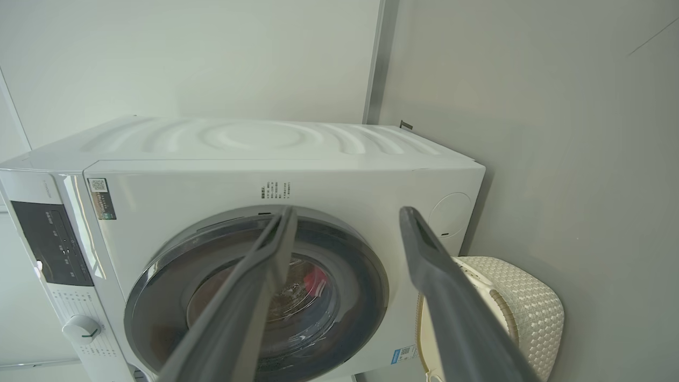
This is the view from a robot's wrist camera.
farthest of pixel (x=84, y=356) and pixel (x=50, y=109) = Pixel (x=50, y=109).
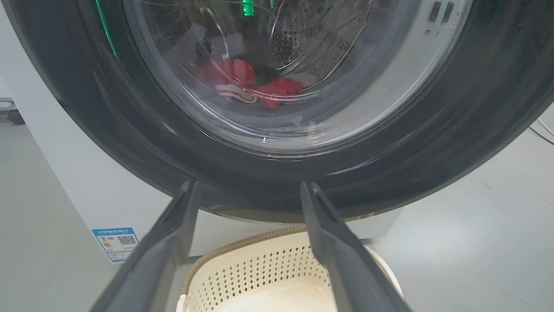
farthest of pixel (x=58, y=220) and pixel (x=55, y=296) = Pixel (x=58, y=220).
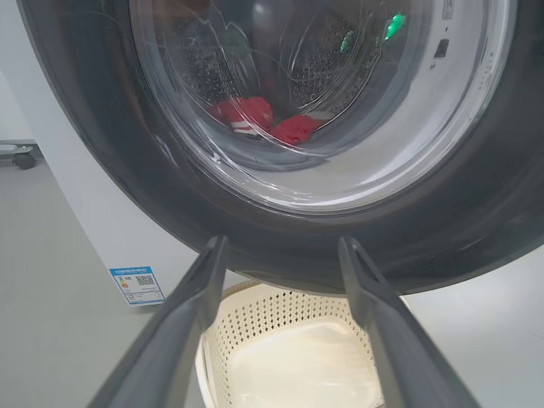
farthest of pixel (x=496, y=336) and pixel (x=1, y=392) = Pixel (x=496, y=336).
